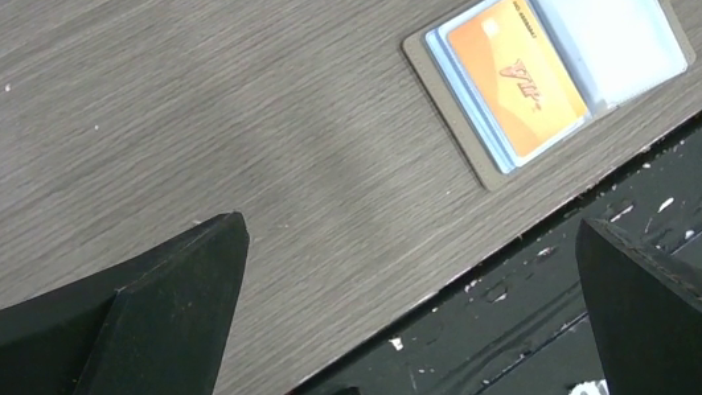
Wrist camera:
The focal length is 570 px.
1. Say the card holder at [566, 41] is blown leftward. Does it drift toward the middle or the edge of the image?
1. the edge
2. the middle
2
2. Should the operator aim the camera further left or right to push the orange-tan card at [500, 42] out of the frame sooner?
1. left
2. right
1
